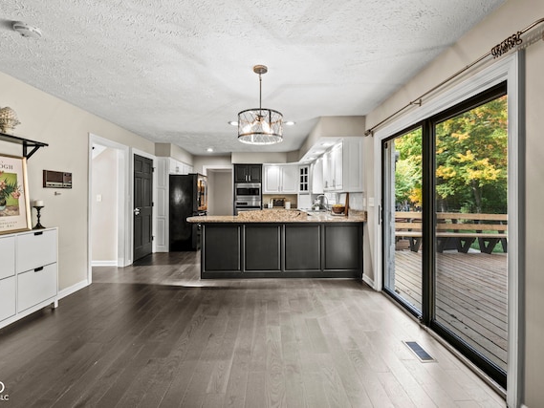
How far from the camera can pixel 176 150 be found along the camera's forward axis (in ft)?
24.8

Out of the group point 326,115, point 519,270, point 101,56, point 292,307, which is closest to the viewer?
point 519,270

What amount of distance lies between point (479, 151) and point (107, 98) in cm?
405

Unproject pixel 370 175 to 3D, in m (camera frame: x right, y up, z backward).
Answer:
(1.39, 0.41, -4.53)

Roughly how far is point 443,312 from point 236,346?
6.27ft

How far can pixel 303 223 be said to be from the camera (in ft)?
16.1

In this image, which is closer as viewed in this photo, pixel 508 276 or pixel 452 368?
pixel 508 276

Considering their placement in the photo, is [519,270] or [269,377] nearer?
[519,270]

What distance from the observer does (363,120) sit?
4827mm

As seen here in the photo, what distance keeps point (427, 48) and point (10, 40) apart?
336cm

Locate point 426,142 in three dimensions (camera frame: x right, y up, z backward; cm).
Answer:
(150, 59, -310)

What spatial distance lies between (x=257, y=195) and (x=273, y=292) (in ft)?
15.1

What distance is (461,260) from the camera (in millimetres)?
2685

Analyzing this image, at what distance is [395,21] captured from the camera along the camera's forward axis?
2.27 metres

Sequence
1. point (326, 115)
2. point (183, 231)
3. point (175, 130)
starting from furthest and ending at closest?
point (183, 231) > point (175, 130) > point (326, 115)

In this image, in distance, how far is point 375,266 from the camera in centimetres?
440

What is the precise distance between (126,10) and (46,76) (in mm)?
1769

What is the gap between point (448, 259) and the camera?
285 centimetres

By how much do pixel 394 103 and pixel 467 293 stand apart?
7.31 feet

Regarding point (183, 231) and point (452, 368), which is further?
point (183, 231)

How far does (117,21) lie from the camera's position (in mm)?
2249

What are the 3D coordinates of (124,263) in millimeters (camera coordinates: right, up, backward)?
(-2684, -1080, -5820)

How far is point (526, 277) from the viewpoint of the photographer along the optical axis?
184 cm
